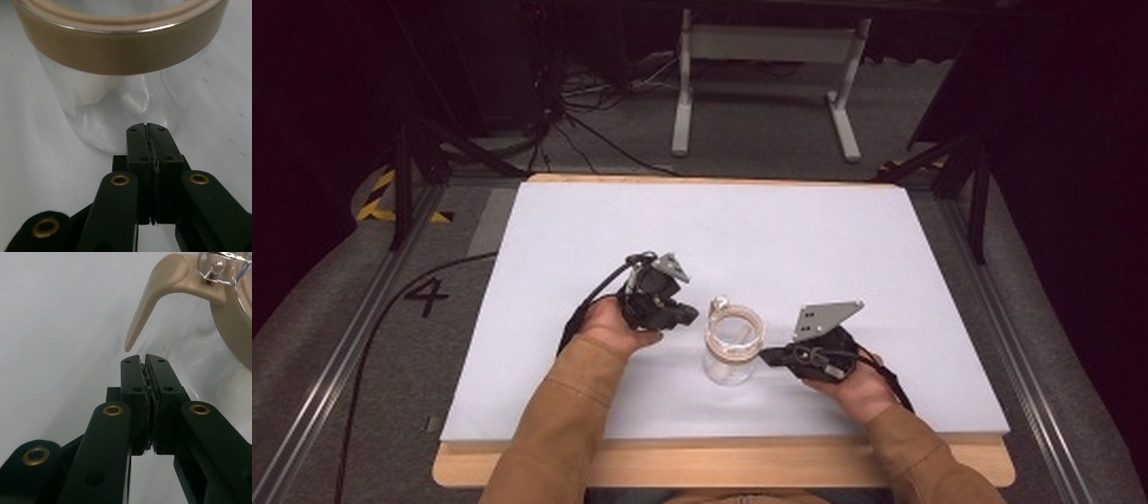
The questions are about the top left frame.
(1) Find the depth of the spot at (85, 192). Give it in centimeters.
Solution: around 13.2 centimeters
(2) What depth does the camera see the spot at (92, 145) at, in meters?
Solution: around 0.146 meters
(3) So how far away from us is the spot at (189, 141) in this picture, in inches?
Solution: around 5.8 inches
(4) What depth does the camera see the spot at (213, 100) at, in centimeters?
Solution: around 16.2 centimeters
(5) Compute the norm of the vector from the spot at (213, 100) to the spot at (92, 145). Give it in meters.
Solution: around 0.091 meters
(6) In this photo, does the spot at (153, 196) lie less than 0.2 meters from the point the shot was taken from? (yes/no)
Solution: yes
